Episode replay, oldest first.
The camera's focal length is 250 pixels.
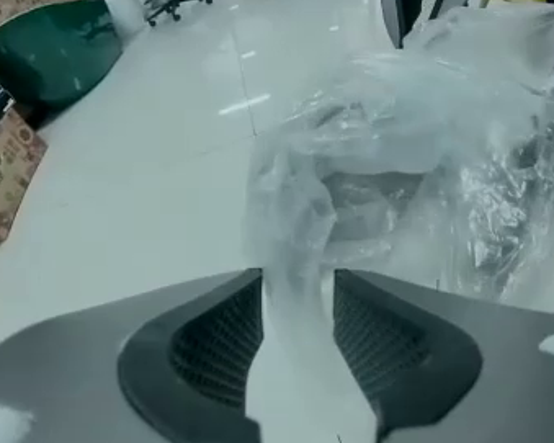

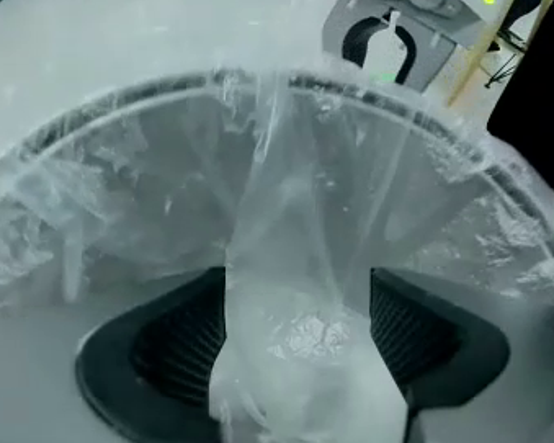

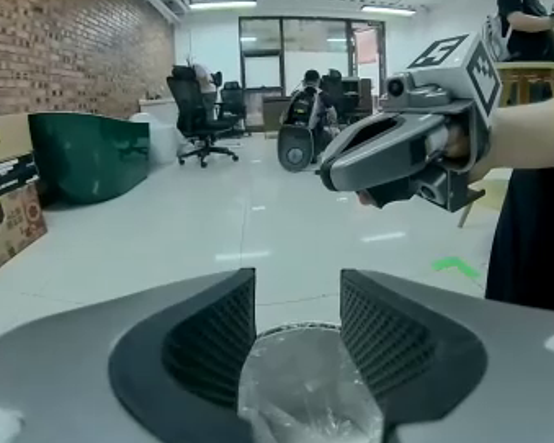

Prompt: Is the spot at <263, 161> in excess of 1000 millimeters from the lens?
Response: yes

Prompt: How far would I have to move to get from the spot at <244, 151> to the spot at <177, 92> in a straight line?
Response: It comes to 1168 millimeters.

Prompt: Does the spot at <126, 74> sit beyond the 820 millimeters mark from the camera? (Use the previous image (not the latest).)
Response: no

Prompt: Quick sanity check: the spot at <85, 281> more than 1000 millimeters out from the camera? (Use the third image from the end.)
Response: no

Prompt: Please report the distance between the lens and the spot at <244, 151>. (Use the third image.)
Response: Roughly 3207 millimeters from the viewpoint.

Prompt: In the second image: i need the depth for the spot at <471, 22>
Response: About 103 millimeters.

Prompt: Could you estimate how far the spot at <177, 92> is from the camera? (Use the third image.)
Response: About 2368 millimeters.

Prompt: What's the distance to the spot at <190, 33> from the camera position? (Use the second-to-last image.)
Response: Approximately 615 millimeters.

